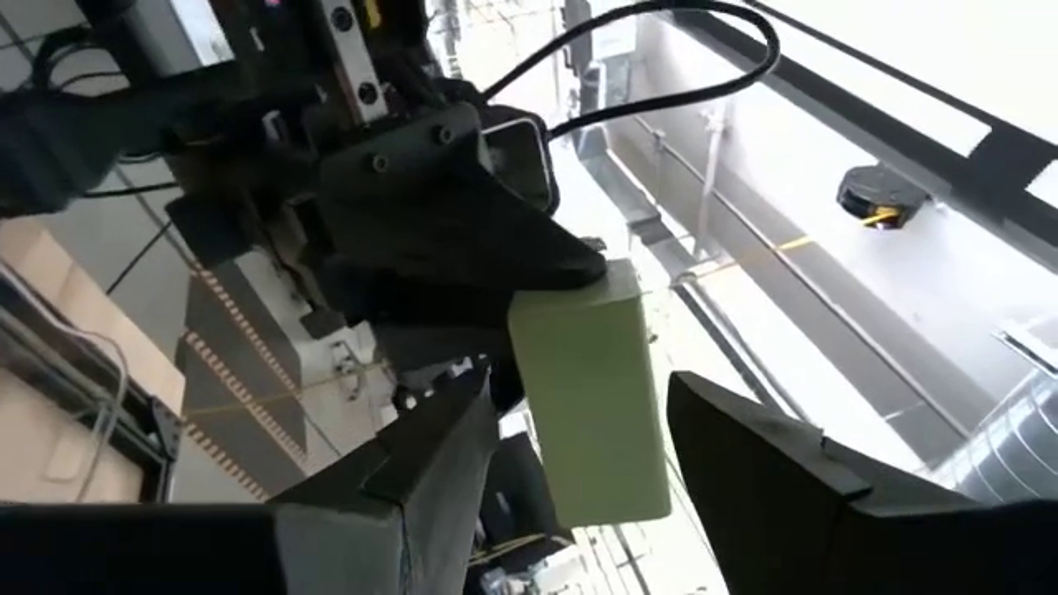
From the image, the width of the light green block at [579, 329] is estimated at 2.8 centimeters.
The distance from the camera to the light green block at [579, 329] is 11.7 centimeters.
